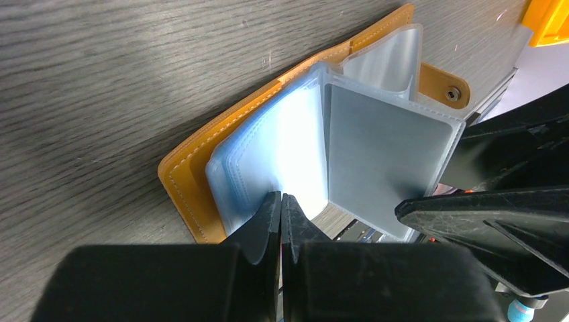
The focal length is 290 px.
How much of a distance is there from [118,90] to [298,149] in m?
0.08

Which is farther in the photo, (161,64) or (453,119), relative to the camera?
(453,119)

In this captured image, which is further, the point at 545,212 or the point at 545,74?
the point at 545,74

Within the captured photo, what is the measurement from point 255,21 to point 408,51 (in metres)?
0.10

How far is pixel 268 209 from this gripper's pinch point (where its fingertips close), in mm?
36

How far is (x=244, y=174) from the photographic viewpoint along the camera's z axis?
114 mm

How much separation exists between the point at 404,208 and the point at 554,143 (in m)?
0.08

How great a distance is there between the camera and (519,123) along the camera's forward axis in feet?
0.45

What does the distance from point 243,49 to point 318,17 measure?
40mm

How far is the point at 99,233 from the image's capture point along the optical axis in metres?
0.10

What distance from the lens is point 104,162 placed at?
85 mm

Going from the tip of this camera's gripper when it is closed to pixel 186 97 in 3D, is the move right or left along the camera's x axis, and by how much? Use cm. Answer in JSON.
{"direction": "left", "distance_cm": 2.9}

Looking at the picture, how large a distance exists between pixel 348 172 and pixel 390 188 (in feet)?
0.08

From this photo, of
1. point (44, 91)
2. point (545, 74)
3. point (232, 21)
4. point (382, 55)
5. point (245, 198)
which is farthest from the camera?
point (545, 74)

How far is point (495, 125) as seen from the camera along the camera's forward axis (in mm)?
140

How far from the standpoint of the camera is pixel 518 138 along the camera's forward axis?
13.9 centimetres

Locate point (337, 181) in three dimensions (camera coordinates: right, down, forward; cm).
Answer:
(3.0, 1.1, 16.6)

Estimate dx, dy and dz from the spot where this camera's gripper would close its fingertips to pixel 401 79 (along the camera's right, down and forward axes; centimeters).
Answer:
(6.9, -6.5, 1.4)

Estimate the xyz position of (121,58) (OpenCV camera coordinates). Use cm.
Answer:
(-4.3, -2.7, 7.5)

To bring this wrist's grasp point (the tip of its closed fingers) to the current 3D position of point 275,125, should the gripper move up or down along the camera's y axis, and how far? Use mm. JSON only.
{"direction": "up", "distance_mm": 33}

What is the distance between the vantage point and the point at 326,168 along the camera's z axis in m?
0.16

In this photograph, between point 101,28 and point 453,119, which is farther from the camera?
point 453,119

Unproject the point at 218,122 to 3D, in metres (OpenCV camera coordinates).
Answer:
(-0.023, -0.014, 0.102)

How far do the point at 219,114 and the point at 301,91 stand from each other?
0.04m

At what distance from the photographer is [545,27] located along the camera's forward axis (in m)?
0.36

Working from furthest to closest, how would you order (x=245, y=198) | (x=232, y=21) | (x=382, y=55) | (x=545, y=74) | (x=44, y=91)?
(x=545, y=74) > (x=382, y=55) > (x=245, y=198) > (x=232, y=21) > (x=44, y=91)

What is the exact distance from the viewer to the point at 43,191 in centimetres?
7.8
